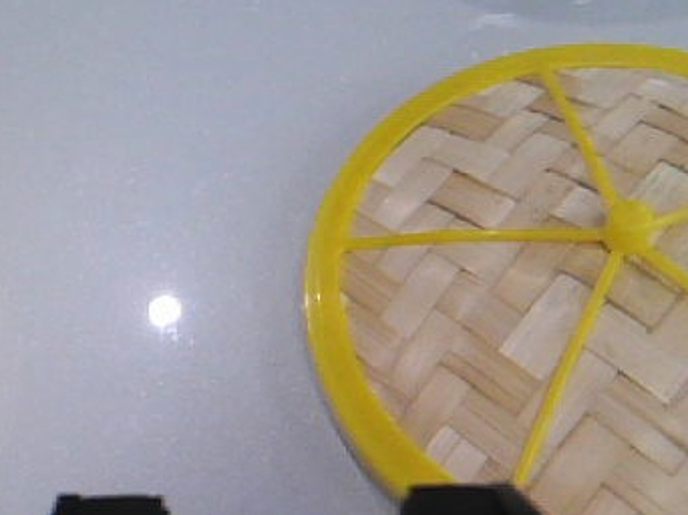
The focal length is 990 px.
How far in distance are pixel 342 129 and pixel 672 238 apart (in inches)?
5.82

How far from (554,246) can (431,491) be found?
242 millimetres

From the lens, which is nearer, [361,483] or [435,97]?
[361,483]

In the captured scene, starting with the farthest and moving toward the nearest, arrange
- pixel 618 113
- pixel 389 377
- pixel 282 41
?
pixel 282 41
pixel 618 113
pixel 389 377

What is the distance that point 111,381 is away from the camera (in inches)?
14.53

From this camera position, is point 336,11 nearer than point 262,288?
No

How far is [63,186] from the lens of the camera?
0.42m

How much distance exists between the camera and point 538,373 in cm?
32.8

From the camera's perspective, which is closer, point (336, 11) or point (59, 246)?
point (59, 246)

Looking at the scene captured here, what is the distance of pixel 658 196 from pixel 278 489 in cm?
16.7

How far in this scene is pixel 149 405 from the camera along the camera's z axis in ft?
1.19

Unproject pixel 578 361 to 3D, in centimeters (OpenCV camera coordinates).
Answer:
(7.5, 3.4, 32.7)

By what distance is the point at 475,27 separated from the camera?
1.500ft

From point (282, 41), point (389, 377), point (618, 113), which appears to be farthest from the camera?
point (282, 41)

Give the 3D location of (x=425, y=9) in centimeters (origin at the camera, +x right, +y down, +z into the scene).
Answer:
(3.7, -11.4, 46.5)

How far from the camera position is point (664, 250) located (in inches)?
13.45

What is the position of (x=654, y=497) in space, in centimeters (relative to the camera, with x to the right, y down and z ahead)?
(9.5, 7.4, 31.1)

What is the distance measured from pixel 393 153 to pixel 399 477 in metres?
0.13

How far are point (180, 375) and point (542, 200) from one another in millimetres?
147

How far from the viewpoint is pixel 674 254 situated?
1.119 feet

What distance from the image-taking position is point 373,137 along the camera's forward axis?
40.1 cm

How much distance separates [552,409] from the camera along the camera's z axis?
32.1cm

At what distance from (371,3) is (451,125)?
0.10m
